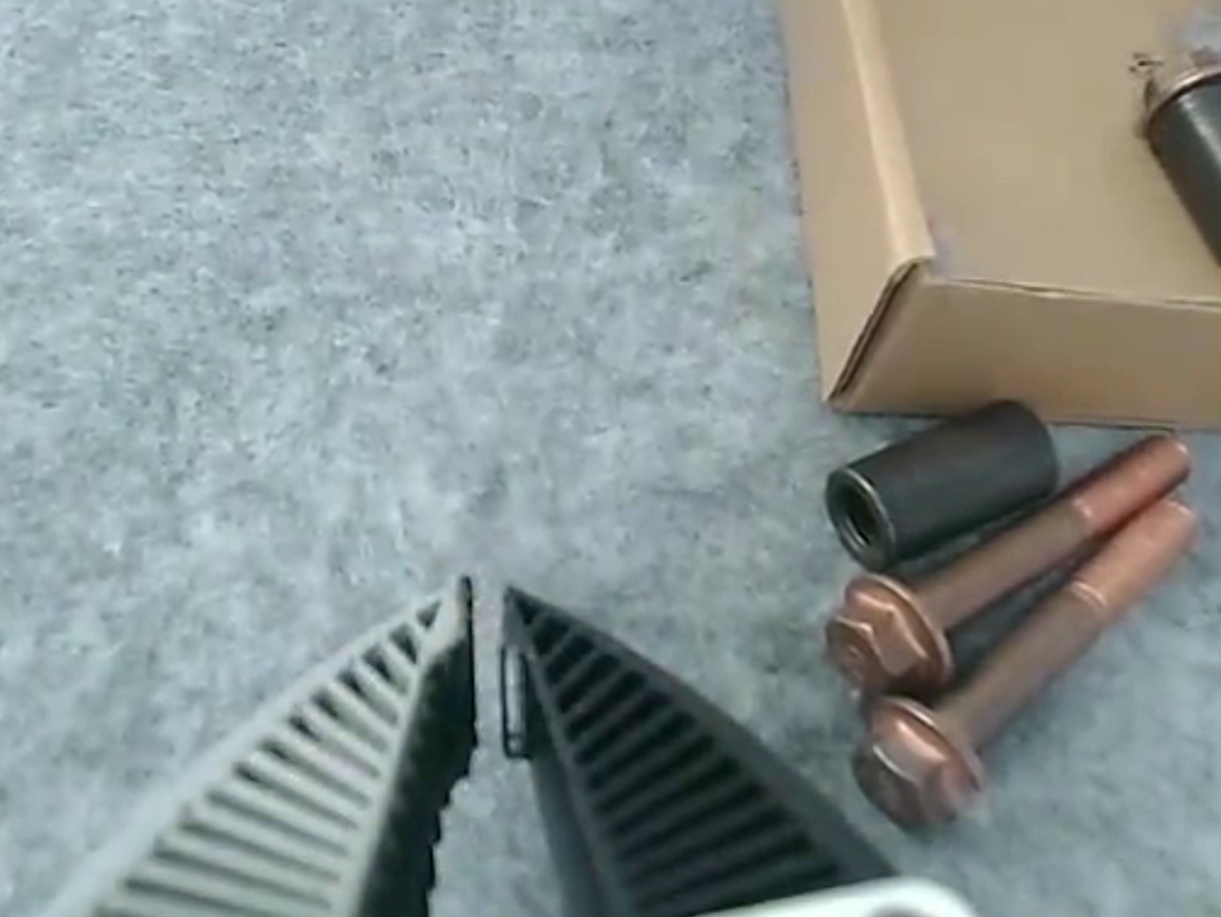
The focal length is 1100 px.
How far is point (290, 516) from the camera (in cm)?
18.5
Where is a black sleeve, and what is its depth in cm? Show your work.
Location: (942, 477)
Edges: (834, 530), (1052, 439)
Apparent size = sqrt((1052 - 834)^2 + (530 - 439)^2) = 236 px
Physical size ≈ 3.9 cm
Depth = focal length * physical size / apparent size = 1100 * 3.9 / 236 = 18.2 cm
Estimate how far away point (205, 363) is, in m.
0.20
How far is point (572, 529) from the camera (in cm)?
18.8
